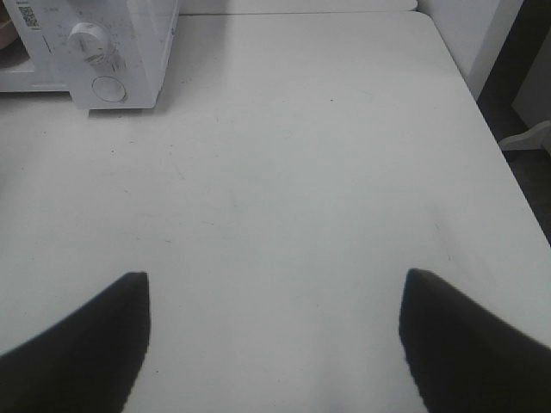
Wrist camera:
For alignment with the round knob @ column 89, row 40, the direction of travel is left.
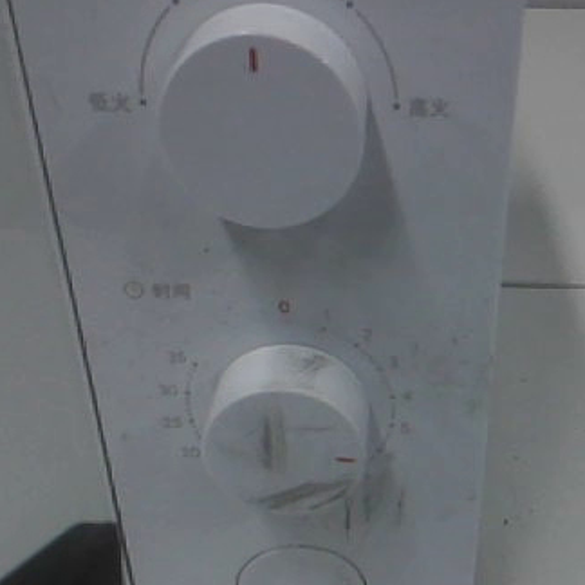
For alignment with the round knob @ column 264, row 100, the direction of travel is left.
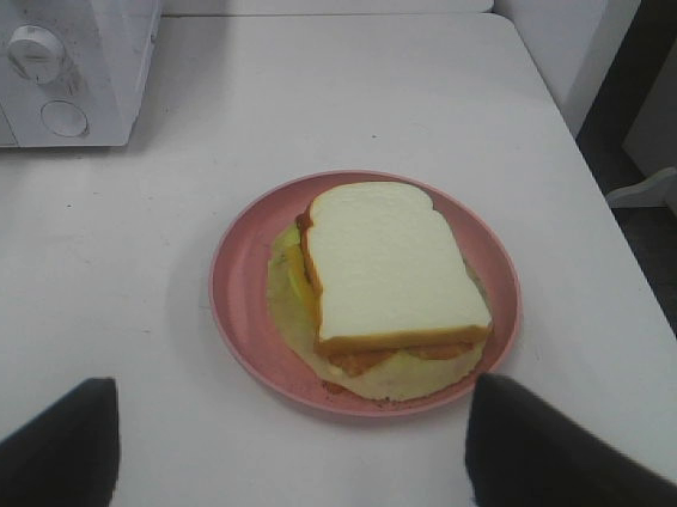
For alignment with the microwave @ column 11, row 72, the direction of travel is left.
